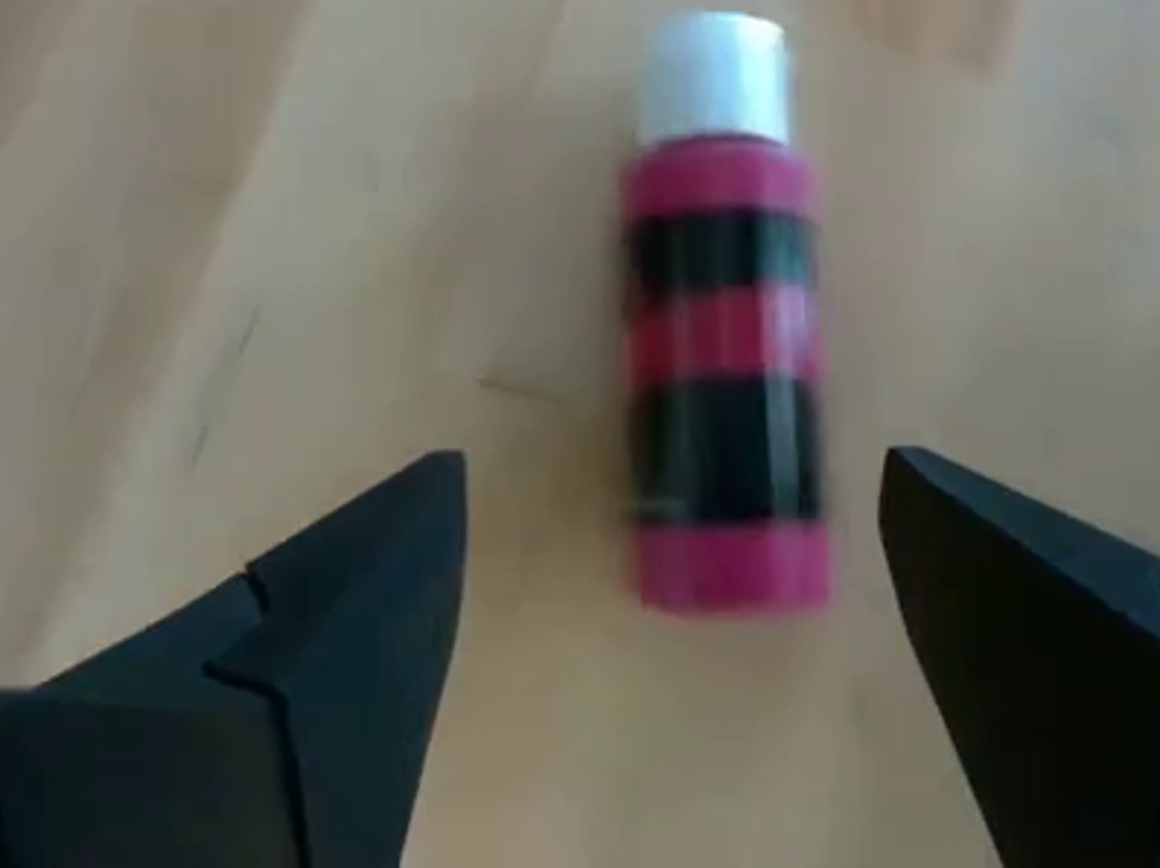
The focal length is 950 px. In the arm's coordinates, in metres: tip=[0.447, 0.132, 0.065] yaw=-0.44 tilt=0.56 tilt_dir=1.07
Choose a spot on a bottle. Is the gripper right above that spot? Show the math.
Bottle: at (724, 359)
Where the gripper would land: (666, 503)
Offset right in the picture: about 0.009 m
Offset up in the picture: about 0.022 m
Picture right, in the arm's axes = (cos(yaw), sin(yaw)) = (cos(-0.44), sin(-0.44)) = (0.905, -0.426)
Picture up, in the arm's axes = (-sin(yaw), cos(yaw)) = (0.426, 0.905)
Move = offset right * picture right + offset up * picture up = 0.009 * (0.905, -0.426) + 0.022 * (0.426, 0.905) = (0.018, 0.016) m
Target = tip + move = (0.447, 0.132) + (0.018, 0.016) = (0.465, 0.148) m
Distance to move = sqrt(0.018^2 + 0.016^2) = 0.024 m
Lined up (within 0.02 m)? 0.024 >= 0.02, so no
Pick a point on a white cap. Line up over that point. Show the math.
White cap: at (712, 85)
Where the gripper would land: (666, 503)
Offset right in the picture: about 0.008 m
Offset up in the picture: about 0.070 m
Picture right, in the arm's axes = (cos(yaw), sin(yaw)) = (cos(-0.44), sin(-0.44)) = (0.905, -0.426)
Picture up, in the arm's axes = (-sin(yaw), cos(yaw)) = (0.426, 0.905)
Move = offset right * picture right + offset up * picture up = 0.008 * (0.905, -0.426) + 0.070 * (0.426, 0.905) = (0.037, 0.060) m
Target = tip + move = (0.447, 0.132) + (0.037, 0.060) = (0.484, 0.192) m
Distance to move = sqrt(0.037^2 + 0.060^2) = 0.070 m
Lined up to begin with (within 0.02 m)? 0.070 >= 0.02, so no
